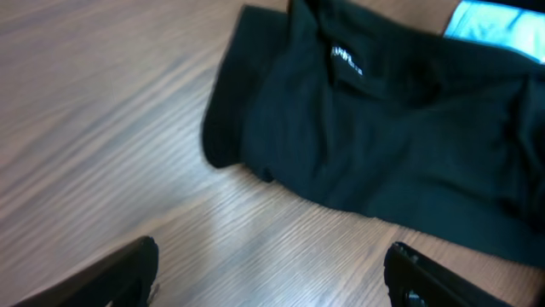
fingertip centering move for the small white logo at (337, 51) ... 8 centimeters to the right; 4 centimeters up.
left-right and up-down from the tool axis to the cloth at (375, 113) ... 13 centimeters to the right; 3 centimeters down.
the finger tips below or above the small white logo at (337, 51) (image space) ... Below.
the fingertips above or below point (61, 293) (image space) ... Above.
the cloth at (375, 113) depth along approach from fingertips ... 25 centimeters.
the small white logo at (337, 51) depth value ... 32 centimeters.
